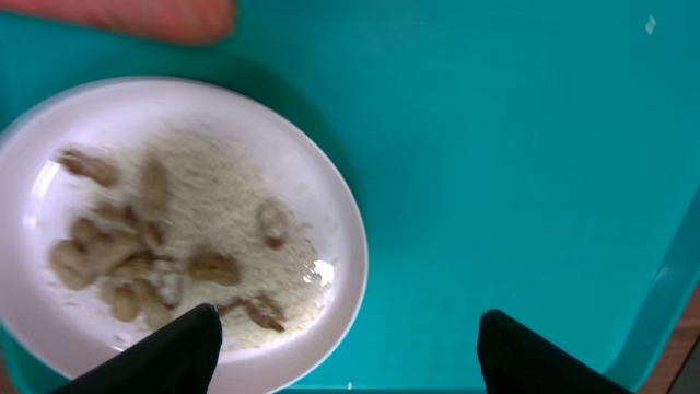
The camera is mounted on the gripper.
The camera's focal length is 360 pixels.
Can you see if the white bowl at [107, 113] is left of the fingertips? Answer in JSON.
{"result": true}
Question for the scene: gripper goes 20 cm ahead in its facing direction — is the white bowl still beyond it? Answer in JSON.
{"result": false}
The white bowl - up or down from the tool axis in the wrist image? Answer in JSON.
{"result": "up"}
